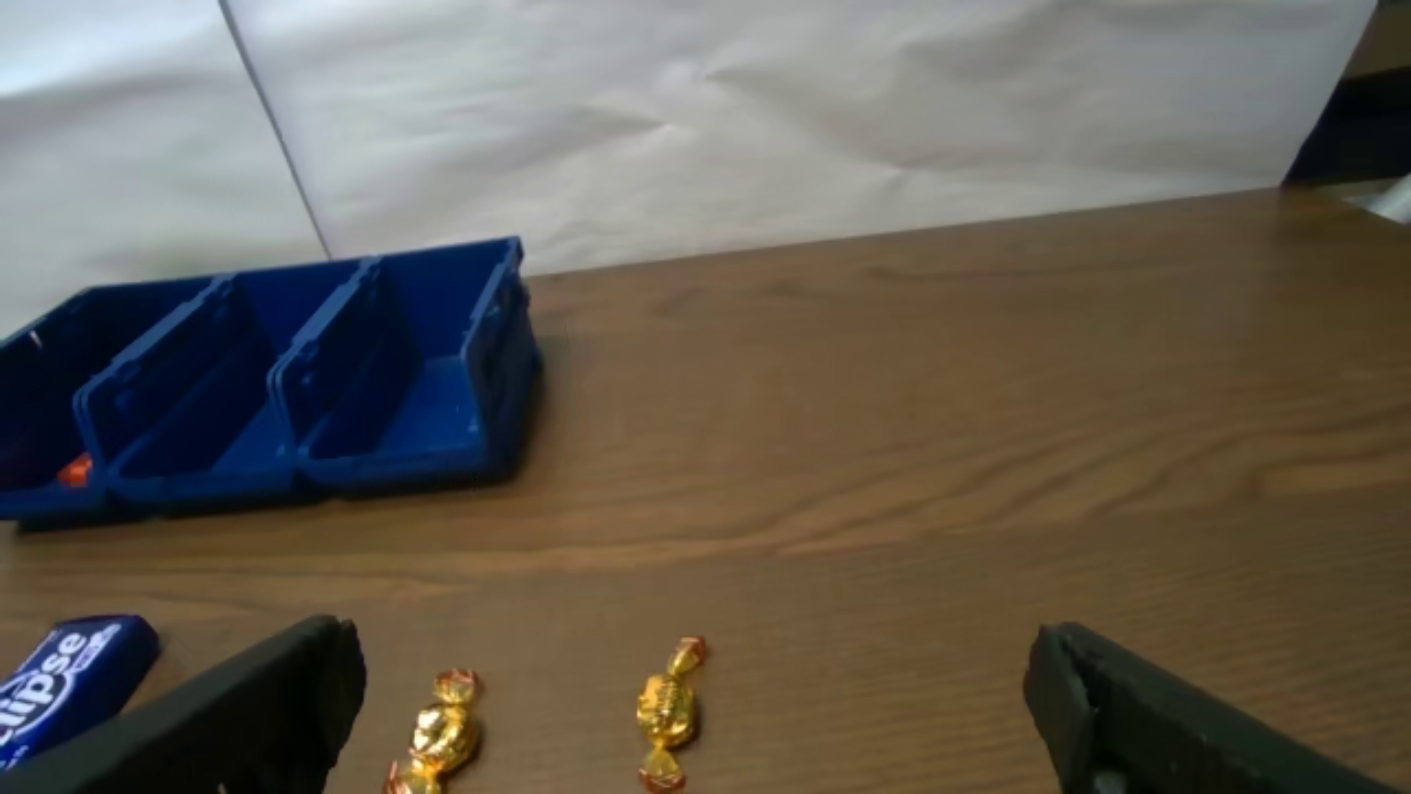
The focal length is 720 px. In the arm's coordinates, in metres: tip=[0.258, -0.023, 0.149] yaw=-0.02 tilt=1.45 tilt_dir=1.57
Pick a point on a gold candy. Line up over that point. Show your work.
Gold candy: pixel (669, 713)
Spot straight below the gripper: below the picture
Error right in the picture ≈ -0.033 m
Error up in the picture ≈ 0.082 m
Picture right, in the arm's axes = (cos(yaw), sin(yaw)) = (cos(-0.02), sin(-0.02)) = (1.000, -0.020)
Picture up, in the arm's axes = (-sin(yaw), cos(yaw)) = (0.020, 1.000)
Move = error right × picture right + error up × picture up = -0.033 × (1.000, -0.020) + 0.082 × (0.020, 1.000) = (-0.031, 0.083) m
Target = tip + move = (0.258, -0.023) + (-0.031, 0.083) = (0.227, 0.060) m
Length of the move = √((-0.031)² + 0.083²) = 0.089 m
Lined up before the move (within 0.02 m)? 0.089 ≥ 0.02, so no
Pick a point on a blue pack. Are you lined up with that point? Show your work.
Blue pack: pixel (76, 680)
Spot straight below the gripper: below the picture
Error right in the picture ≈ -0.262 m
Error up in the picture ≈ 0.095 m
Picture right, in the arm's axes = (cos(yaw), sin(yaw)) = (cos(-0.02), sin(-0.02)) = (1.000, -0.020)
Picture up, in the arm's axes = (-sin(yaw), cos(yaw)) = (0.020, 1.000)
Move = error right × picture right + error up × picture up = -0.262 × (1.000, -0.020) + 0.095 × (0.020, 1.000) = (-0.260, 0.100) m
Target = tip + move = (0.258, -0.023) + (-0.260, 0.100) = (-0.002, 0.077) m
Length of the move = √((-0.260)² + 0.100²) = 0.279 m
Lined up (within 0.02 m)? 0.279 ≥ 0.02, so no
